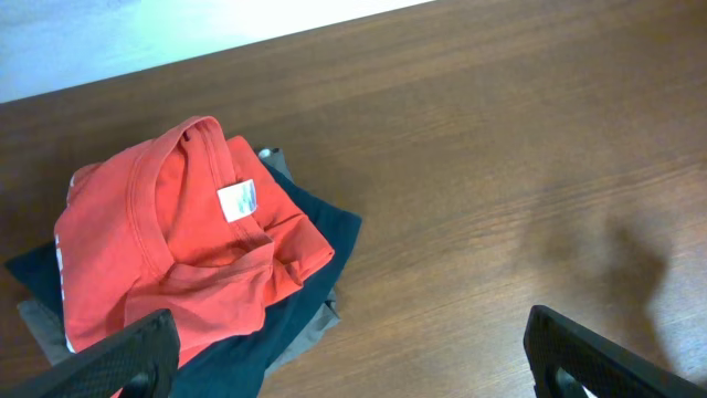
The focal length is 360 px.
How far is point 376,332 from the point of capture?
1.497 feet

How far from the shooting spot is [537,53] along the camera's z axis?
59.6 cm

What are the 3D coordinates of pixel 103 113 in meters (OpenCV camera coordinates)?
(-0.382, -0.131, 0.541)

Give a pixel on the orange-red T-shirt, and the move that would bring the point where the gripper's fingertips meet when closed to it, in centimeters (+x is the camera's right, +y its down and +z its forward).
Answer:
[155, 254], offset (-18.0, 1.6, 22.9)

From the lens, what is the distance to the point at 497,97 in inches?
22.34

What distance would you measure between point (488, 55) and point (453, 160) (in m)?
0.205

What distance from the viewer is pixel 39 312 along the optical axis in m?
0.425

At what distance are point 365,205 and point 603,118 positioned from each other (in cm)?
40.6

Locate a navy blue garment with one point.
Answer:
[320, 221]

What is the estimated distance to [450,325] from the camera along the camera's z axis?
1.514 ft

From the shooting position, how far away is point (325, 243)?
1.229ft

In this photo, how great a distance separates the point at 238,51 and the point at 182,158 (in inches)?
12.13

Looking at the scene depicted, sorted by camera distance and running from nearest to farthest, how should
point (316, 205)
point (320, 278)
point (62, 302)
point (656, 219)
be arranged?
point (62, 302) → point (320, 278) → point (316, 205) → point (656, 219)

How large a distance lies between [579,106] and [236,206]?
0.542 meters

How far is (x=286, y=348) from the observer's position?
416 mm

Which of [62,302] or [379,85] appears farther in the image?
[379,85]

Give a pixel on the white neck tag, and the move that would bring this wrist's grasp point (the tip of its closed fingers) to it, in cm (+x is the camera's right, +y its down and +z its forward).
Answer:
[239, 201], offset (-11.5, -3.2, 26.5)

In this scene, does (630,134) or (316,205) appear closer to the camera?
(316,205)

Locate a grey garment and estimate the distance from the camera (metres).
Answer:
[320,324], 0.429 metres

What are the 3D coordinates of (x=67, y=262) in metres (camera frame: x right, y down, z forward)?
(-0.245, 0.054, 0.303)

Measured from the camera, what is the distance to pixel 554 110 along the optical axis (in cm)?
56.4
